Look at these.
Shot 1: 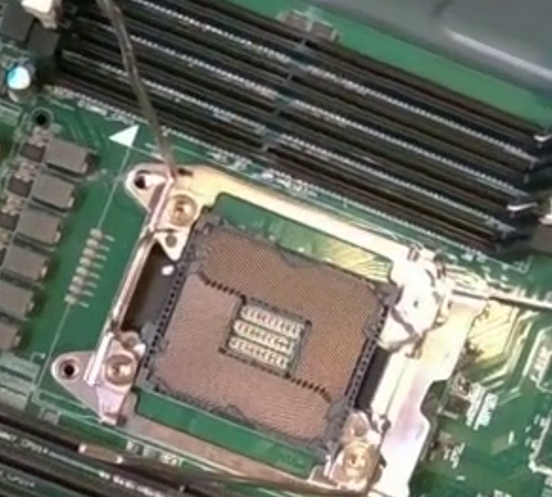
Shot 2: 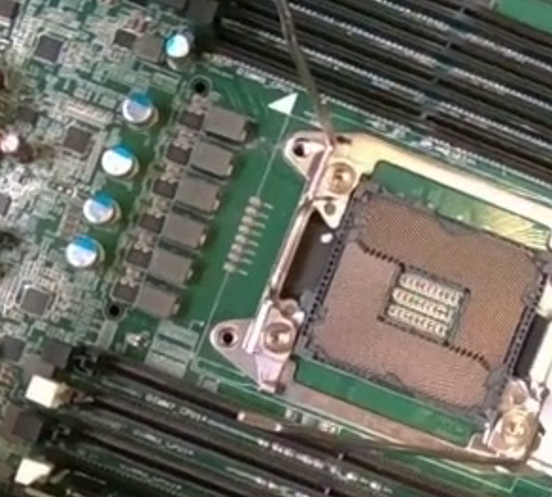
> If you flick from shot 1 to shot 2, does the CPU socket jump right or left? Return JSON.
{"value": "right"}
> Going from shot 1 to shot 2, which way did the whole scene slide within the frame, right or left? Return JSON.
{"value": "right"}
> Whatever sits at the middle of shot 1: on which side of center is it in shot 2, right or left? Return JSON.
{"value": "right"}
